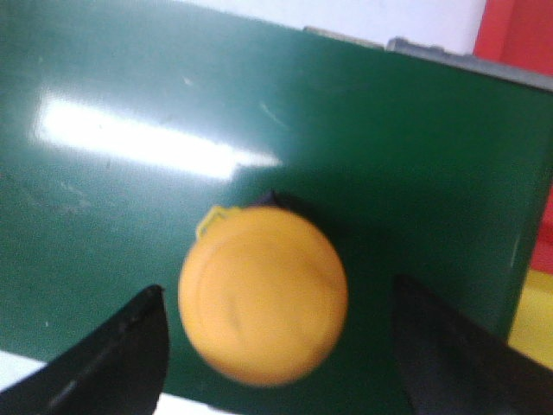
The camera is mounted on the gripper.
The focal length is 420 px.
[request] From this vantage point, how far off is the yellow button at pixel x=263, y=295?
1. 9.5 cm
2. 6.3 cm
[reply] 1
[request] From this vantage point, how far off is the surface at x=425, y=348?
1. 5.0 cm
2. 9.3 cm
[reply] 2
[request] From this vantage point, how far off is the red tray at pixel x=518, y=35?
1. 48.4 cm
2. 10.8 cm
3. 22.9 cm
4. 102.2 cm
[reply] 3
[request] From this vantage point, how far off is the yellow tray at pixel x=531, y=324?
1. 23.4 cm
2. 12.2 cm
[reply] 1
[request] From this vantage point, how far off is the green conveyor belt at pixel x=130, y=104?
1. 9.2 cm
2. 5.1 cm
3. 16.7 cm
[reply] 3
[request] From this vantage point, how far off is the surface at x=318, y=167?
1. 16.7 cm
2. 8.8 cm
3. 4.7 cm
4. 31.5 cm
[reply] 1
